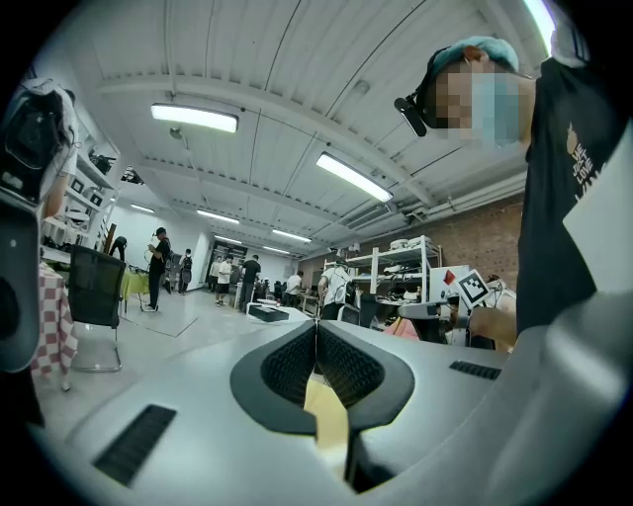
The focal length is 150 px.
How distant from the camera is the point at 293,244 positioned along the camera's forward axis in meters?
5.49

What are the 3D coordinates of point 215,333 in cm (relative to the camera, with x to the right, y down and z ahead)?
(-191.9, 150.7, 222.2)

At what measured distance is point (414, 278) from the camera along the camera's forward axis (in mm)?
2187

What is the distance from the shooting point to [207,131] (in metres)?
1.65

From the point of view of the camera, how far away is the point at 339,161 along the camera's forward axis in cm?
171.4

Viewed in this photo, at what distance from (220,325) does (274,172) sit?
3366mm

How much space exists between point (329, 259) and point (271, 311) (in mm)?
3883

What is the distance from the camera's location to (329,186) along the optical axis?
2.85 meters

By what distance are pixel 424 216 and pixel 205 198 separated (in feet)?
18.98

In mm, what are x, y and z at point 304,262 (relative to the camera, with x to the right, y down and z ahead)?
(-596, 408, 5809)

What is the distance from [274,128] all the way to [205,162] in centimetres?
181.7

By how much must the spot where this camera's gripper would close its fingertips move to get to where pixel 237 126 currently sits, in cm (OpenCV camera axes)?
(-94.4, -150.6, 117.4)

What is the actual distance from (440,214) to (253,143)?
11.736 ft

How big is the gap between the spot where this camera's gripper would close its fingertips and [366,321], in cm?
268.9

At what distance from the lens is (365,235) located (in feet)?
14.83

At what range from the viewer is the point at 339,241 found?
17.113 ft

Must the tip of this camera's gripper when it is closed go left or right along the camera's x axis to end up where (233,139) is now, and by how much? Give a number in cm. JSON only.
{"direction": "left", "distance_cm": 137.2}

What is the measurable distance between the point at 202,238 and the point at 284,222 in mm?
3206

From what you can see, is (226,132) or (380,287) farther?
(380,287)

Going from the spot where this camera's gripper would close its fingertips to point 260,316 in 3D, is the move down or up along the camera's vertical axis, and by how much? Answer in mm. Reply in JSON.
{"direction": "down", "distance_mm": 480}

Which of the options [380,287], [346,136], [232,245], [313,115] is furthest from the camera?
[232,245]

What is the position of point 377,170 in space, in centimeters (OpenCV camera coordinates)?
(97.4, -137.6, 223.9)

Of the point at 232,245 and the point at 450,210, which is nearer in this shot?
the point at 450,210

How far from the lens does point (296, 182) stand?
2848 millimetres

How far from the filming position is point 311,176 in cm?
263.9

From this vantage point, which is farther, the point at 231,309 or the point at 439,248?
the point at 231,309

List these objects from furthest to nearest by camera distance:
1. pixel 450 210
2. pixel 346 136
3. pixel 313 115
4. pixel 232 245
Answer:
pixel 232 245, pixel 450 210, pixel 346 136, pixel 313 115
